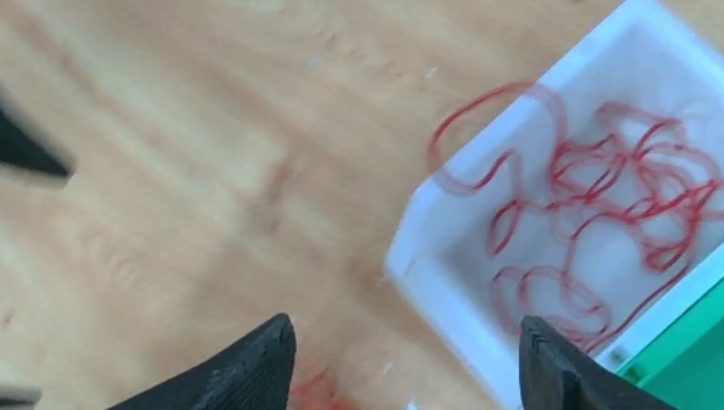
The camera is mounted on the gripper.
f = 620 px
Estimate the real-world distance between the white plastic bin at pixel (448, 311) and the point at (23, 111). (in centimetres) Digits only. 37
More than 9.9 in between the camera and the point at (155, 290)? yes
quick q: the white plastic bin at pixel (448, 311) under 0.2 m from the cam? no
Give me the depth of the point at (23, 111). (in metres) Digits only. 0.50
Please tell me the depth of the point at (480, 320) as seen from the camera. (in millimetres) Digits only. 300
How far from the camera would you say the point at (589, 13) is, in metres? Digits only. 0.37
